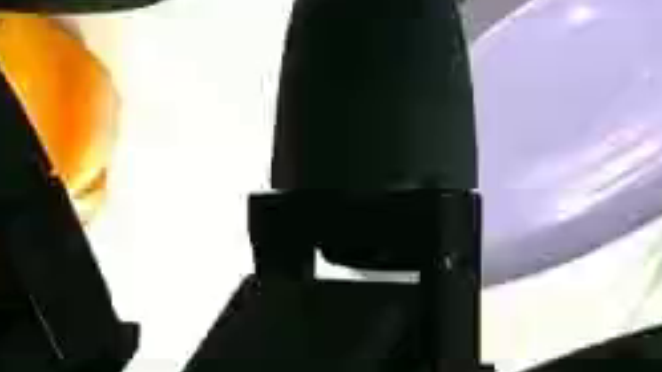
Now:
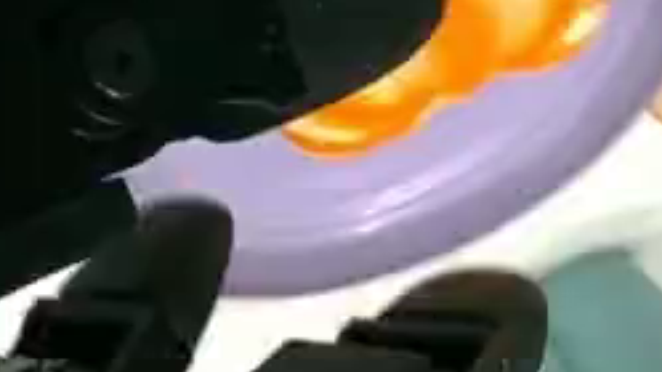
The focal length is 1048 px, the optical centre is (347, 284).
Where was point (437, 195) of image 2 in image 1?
[629, 178]
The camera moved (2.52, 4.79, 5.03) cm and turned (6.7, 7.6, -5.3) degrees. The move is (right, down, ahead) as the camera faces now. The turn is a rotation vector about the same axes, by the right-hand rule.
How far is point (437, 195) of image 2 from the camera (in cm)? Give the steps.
Match in image 1: (629, 178)
Lens distortion: small
With the camera's turn undone = (629, 178) rotated by (-6.7, -7.6, 5.3) degrees = (486, 321)
Parallax in y = 321 - 195 = 126 px
Pixels from centre = 321 - 284 = 37 px
Depth = (focal length * move down - pixels from centre * move ahead) / parallax = (1048 * 4.79 - 37 * 5.03) / 126 = (5019.92 - 186.11) / 126 = 4833.81 / 126 = 38.4 cm
